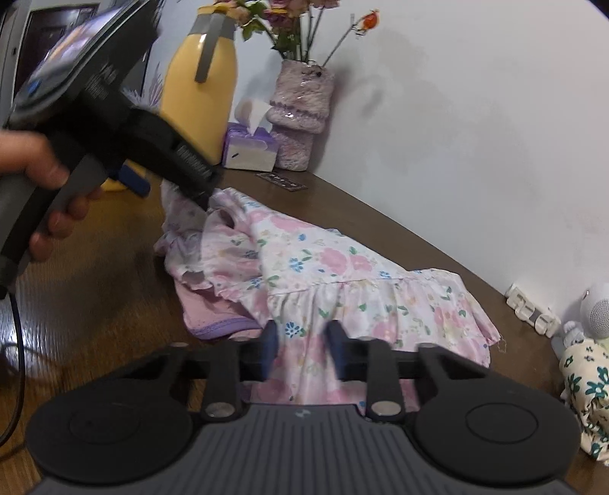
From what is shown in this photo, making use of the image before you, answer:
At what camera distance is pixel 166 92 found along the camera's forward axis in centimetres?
39.6

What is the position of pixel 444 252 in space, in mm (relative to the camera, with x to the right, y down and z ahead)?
(248, -10, 460)

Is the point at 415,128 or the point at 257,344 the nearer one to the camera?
the point at 257,344

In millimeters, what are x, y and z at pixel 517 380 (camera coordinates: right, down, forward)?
(225, 129, 216)

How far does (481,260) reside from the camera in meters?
0.410

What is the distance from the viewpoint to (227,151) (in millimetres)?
491

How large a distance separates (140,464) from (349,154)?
2.016 ft

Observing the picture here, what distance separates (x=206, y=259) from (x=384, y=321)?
4.83 inches

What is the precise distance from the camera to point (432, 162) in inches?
17.59

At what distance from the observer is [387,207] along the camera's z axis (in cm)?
53.4

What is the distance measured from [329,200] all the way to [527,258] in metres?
0.361

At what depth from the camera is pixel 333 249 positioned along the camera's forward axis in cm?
17.7

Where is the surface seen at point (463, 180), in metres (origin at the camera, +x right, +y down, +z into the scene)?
(0.268, -0.130, 0.411)

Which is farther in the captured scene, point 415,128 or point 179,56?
point 415,128

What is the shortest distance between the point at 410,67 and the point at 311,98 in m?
0.210

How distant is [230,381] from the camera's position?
6.7cm

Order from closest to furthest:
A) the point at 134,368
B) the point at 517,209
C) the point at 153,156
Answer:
the point at 134,368 → the point at 153,156 → the point at 517,209

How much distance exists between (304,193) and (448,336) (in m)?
0.382

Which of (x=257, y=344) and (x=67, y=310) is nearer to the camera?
(x=257, y=344)

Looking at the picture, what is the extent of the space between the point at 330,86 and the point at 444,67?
9.51 inches

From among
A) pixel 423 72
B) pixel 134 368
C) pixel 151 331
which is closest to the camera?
pixel 134 368

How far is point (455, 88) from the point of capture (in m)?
0.377

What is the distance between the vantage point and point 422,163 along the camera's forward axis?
0.462 metres
